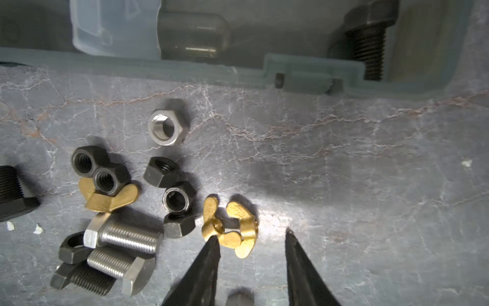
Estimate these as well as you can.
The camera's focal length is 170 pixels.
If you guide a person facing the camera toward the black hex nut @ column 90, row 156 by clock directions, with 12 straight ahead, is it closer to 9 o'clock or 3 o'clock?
3 o'clock
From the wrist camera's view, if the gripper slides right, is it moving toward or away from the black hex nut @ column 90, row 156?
away from
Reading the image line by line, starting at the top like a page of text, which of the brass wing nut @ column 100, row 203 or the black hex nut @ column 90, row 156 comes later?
the brass wing nut
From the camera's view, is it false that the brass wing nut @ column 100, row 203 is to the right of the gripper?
yes
